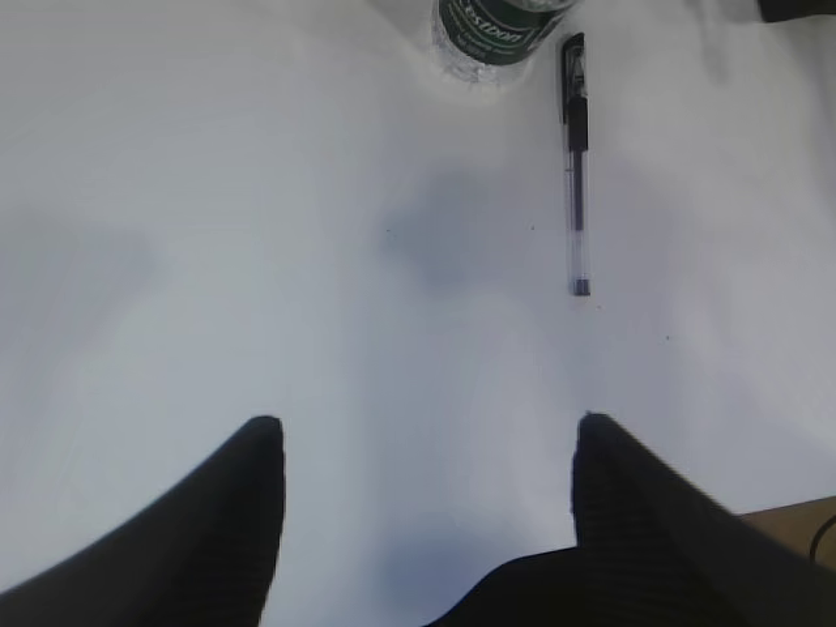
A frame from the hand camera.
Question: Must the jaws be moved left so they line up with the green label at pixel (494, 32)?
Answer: no

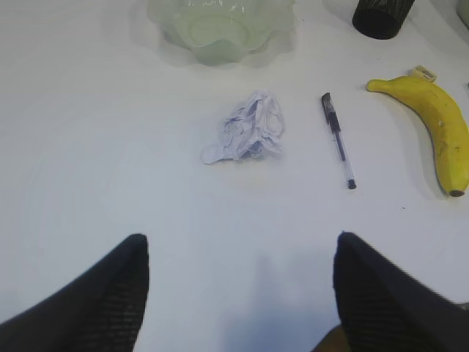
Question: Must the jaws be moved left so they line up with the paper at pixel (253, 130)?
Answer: no

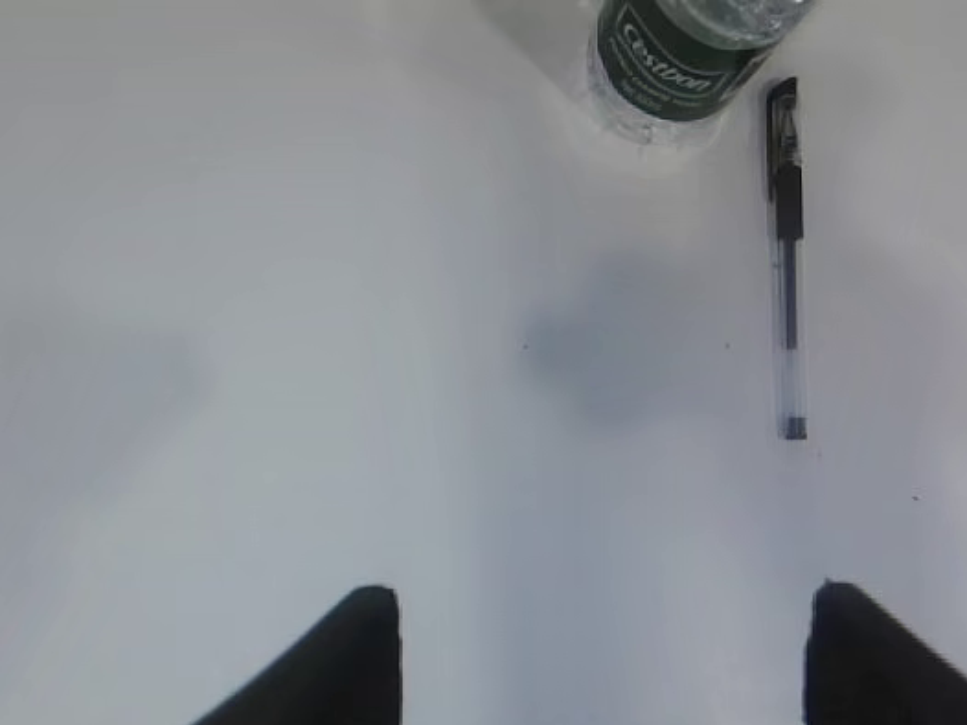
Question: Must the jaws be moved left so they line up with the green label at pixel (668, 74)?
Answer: no

